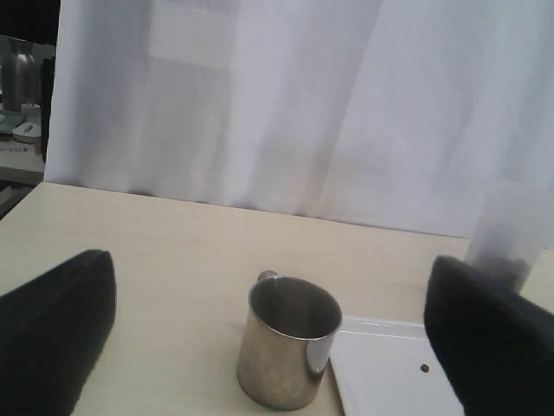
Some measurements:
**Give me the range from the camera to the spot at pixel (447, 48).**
648 mm

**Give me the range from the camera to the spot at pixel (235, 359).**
403 mm

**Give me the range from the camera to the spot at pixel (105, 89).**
623 mm

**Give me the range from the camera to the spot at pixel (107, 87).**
622 mm

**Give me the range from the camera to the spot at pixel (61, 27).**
587 mm

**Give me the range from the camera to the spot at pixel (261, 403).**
360 mm

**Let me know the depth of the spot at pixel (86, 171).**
672 mm

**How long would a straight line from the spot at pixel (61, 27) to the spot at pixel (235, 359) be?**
492 mm

